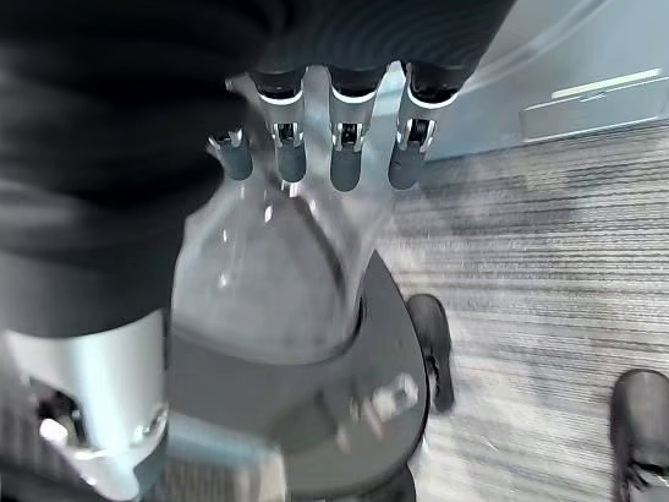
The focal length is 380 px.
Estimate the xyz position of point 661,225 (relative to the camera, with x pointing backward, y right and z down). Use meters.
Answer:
(-0.488, 0.392, -0.029)

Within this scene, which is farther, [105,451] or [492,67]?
[492,67]

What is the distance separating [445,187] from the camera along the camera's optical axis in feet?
2.03

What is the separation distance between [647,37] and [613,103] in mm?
115

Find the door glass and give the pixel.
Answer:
(258, 271)

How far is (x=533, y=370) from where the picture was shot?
53.4 cm

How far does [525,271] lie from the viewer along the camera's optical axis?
0.55 metres

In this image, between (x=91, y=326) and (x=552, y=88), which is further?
(x=552, y=88)

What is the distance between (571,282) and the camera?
1.720 ft

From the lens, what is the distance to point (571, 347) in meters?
0.52

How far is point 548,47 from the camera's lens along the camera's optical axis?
0.35m

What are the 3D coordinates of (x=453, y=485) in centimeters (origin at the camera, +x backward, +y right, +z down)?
(-57.1, 17.8, 35.4)

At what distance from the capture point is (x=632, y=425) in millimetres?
452

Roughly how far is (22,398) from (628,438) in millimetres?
580

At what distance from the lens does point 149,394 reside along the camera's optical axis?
72mm

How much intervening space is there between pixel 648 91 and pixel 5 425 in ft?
1.79

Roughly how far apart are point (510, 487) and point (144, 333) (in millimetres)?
630

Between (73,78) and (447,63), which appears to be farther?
(447,63)
